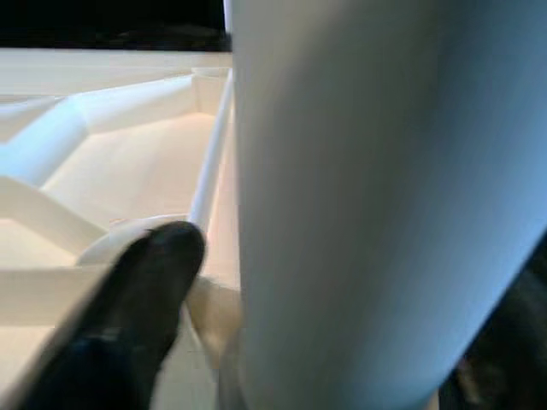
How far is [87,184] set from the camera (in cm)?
21.2

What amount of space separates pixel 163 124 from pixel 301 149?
0.27 meters

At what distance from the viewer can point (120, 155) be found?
24.4cm

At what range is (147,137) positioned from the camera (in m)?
0.27

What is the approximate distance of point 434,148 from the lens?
0.131 feet

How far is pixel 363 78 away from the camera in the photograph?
1.53 inches

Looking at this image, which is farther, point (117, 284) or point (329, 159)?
point (117, 284)

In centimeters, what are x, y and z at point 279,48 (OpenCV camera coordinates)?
(0.0, -1.8, 4.0)

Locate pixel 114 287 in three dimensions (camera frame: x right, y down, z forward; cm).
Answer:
(-3.0, 1.6, 6.5)

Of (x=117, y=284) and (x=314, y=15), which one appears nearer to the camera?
(x=314, y=15)

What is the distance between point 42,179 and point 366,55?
23.1 centimetres

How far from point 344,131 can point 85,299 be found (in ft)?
0.18

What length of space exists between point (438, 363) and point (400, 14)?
0.05 meters

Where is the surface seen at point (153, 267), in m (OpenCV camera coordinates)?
(-0.026, 0.014, 0.073)

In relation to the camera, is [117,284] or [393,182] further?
[117,284]

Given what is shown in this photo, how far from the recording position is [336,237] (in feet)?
0.15

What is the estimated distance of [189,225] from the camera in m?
0.09

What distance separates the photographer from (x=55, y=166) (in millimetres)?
225

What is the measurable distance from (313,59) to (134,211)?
167mm

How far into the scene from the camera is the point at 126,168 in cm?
22.9

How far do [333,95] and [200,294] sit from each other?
0.08 meters
